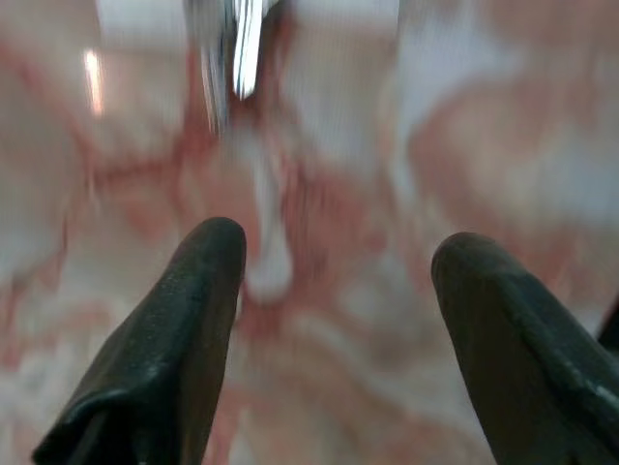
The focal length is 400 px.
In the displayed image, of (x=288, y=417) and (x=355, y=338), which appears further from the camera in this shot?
(x=288, y=417)

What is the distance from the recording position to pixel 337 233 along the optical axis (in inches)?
6.26

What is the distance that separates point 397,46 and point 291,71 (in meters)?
0.04

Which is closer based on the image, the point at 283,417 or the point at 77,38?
the point at 77,38

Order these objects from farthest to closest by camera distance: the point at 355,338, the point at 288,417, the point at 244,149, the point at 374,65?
1. the point at 288,417
2. the point at 355,338
3. the point at 244,149
4. the point at 374,65

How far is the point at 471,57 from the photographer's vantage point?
12.2 cm

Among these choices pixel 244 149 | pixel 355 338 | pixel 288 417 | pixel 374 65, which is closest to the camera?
pixel 374 65

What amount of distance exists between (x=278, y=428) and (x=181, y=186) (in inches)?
5.76

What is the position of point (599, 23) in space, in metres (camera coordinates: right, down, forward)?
(0.085, -0.061, 0.116)

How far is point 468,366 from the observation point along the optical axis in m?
0.08

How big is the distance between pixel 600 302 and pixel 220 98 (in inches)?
6.67

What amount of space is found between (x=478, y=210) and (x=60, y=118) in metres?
0.16

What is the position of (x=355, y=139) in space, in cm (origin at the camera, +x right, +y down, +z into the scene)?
(1.6, -3.2, 14.0)

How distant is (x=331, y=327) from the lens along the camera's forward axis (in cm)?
18.1

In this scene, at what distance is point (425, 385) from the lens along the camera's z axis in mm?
191

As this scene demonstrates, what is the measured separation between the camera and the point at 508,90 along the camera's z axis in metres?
0.13

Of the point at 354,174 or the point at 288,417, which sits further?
the point at 288,417

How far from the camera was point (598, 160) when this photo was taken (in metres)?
0.13

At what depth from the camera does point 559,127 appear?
12.9 centimetres

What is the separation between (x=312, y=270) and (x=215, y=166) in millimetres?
59

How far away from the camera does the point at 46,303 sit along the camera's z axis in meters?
0.19

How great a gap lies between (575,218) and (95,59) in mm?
182

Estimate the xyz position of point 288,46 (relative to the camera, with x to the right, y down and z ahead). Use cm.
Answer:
(-0.7, -5.9, 12.7)
